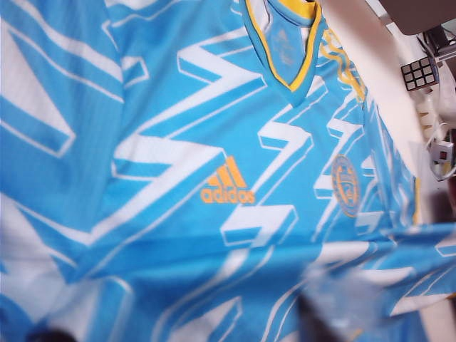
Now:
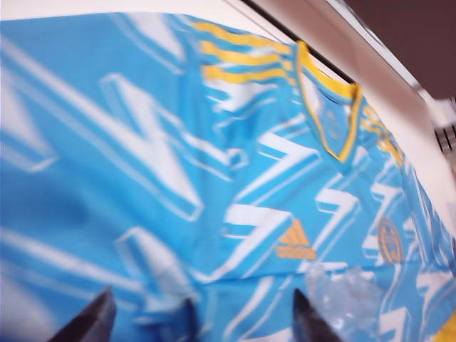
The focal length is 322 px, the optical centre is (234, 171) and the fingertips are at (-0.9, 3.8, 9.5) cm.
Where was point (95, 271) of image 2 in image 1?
out of view
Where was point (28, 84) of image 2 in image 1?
out of view
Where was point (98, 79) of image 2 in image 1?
out of view
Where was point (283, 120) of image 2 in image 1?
[217, 32]
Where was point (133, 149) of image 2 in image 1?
out of view
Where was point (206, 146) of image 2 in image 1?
[85, 50]
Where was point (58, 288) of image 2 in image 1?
out of view
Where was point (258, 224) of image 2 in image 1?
[173, 162]
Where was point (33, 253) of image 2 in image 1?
out of view
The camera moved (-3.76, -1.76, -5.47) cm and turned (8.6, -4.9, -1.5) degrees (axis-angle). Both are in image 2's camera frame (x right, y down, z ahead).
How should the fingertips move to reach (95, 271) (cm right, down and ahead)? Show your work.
Same point in image 1: out of view, so can't triangulate
Depth by eye ≈ 15.7 cm
Right of the camera = (x - centre x) * depth / focal length = (95 - 234) * 15.7 / 322 = -6.8 cm
Down from the camera = (y - centre y) * depth / focal length = (271 - 171) * 15.7 / 322 = 4.9 cm
Offset = (right, down, depth) - fingertips = (-6.8, 4.9, 15.7) - (-0.9, 3.8, 9.5) = (-5.9, 1.1, 6.2) cm
Between the fingers? no
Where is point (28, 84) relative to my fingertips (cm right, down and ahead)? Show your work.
Same point in image 1: out of view, so can't triangulate
Depth by eye ≈ 16.0 cm
Right of the camera = (x - centre x) * depth / focal length = (28 - 234) * 16.0 / 322 = -10.2 cm
Down from the camera = (y - centre y) * depth / focal length = (84 - 171) * 16.0 / 322 = -4.3 cm
Offset = (right, down, depth) - fingertips = (-10.2, -4.3, 16.0) - (-0.9, 3.8, 9.5) = (-9.3, -8.1, 6.5) cm
Between the fingers? no
